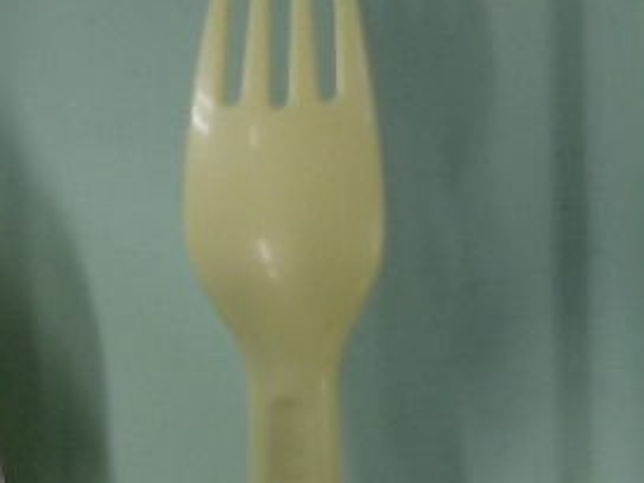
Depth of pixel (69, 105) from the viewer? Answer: 0.189 m.
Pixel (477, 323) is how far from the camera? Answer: 0.196 m.
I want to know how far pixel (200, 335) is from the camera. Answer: 0.193 m.
